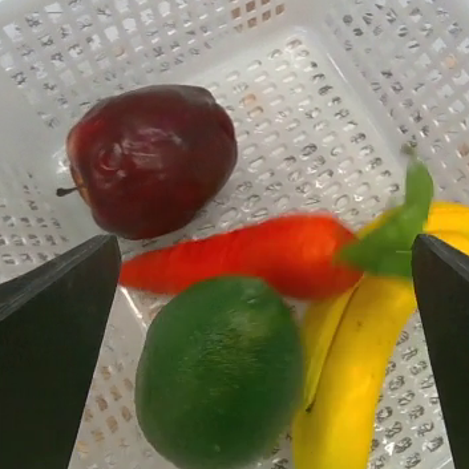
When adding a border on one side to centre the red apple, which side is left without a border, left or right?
Right.

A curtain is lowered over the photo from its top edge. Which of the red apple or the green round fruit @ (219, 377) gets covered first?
The red apple.

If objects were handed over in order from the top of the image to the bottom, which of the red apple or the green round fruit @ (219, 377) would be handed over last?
The green round fruit.

